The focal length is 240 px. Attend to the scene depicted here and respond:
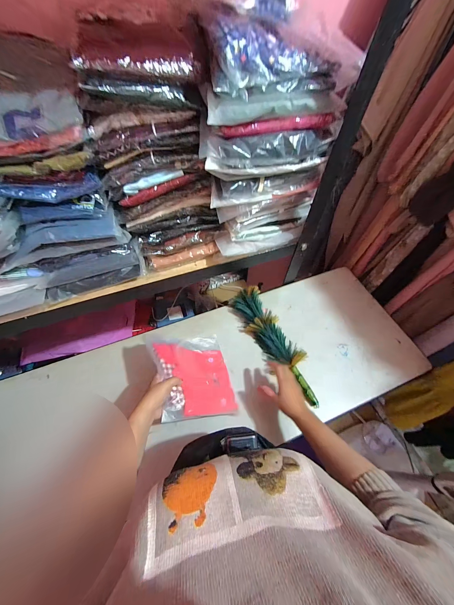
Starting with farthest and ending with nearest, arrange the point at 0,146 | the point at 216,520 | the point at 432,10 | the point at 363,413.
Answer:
the point at 363,413 → the point at 432,10 → the point at 0,146 → the point at 216,520

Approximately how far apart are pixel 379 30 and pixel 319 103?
0.372ft

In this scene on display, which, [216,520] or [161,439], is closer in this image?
[216,520]

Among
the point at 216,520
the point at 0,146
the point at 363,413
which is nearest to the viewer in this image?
the point at 216,520

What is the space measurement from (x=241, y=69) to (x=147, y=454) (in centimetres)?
85.2

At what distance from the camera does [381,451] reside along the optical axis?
1.135 meters

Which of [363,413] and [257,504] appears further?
[363,413]

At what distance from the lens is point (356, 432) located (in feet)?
3.982

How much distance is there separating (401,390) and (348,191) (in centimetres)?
87.2

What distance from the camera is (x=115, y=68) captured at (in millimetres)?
401

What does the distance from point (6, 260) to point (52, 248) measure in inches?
3.58

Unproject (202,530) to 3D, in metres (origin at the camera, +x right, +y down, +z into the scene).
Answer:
(-0.025, 0.232, 0.242)

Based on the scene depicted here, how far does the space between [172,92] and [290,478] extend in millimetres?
658

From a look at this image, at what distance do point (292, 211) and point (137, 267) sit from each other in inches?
19.01

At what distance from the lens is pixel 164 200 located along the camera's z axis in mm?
598

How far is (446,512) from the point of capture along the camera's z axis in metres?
1.030

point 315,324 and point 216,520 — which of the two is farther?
point 315,324

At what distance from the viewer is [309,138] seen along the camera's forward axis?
48.9 centimetres

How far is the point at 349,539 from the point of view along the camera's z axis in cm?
21.7

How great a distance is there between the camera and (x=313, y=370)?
2.480 ft

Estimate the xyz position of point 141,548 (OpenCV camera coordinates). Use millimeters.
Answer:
(-82, 237, 229)

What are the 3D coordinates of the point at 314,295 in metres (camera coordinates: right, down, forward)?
(0.307, -0.023, 0.826)

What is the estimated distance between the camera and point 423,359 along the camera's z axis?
0.730 metres
